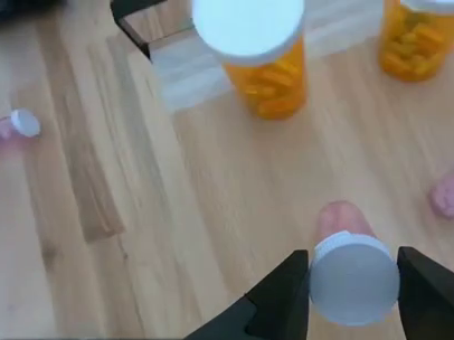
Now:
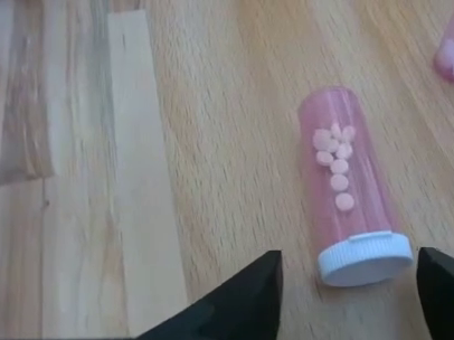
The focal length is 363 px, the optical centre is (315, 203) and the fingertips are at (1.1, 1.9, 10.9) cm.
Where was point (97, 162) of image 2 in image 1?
[156, 215]
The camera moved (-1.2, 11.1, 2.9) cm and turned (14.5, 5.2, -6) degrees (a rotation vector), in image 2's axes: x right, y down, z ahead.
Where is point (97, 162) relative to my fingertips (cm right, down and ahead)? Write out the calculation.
Same point in image 1: (156, 215)
Lens distortion: small
With the camera's turn undone = (156, 215) rotated by (-14.5, -5.2, 6) degrees = (103, 292)
Shift in y = 292 - 162 = 130 px
Pixels from centre = 292 - 203 = 89 px
Depth = (focal length · move down - pixels from centre · move ahead) / shift = (363 · 11.1 - 89 · 2.9) / 130 = (4029.3 - 258.1) / 130 = 3771.2 / 130 = 29.0 cm
Right of the camera ≈ -17.6 cm
Down from the camera ≈ -3.3 cm
From the fingertips = (right, down, depth) - fingertips = (-17.6, -3.3, 29.0) - (1.1, 1.9, 10.9) = (-18.7, -5.2, 18.1) cm
Would the fingertips close on that exact spot? no
